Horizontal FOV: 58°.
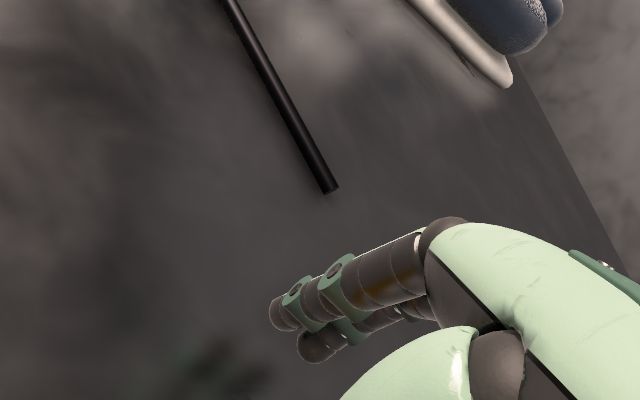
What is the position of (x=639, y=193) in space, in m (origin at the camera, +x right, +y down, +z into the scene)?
(0.530, -0.011, 0.961)

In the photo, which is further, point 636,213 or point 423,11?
point 636,213

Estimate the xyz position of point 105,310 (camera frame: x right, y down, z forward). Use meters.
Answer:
(-0.058, 0.030, 0.155)

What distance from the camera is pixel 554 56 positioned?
110.9cm

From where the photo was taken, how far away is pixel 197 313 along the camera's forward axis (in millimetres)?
178

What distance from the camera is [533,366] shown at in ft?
0.229

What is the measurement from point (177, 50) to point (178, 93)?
24mm

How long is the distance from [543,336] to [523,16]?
0.541 meters

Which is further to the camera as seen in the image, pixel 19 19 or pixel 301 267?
pixel 301 267

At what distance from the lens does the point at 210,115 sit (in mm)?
231

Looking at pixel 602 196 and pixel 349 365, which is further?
pixel 602 196

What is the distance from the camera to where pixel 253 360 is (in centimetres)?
18.5

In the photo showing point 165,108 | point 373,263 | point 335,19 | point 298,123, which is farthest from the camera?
point 335,19

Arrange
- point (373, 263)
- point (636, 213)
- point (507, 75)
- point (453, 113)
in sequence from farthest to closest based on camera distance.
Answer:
1. point (636, 213)
2. point (507, 75)
3. point (453, 113)
4. point (373, 263)

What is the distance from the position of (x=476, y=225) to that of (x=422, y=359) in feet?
0.133

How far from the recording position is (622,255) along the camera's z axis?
0.960m

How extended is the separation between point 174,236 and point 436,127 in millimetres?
275

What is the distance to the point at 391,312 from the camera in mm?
167

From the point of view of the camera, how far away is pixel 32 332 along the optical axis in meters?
0.139

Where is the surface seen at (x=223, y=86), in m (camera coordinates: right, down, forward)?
(-0.041, -0.049, 0.248)

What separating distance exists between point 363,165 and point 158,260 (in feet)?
0.502

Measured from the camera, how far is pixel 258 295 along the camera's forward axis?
201 millimetres

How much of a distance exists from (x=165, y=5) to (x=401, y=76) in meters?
0.213
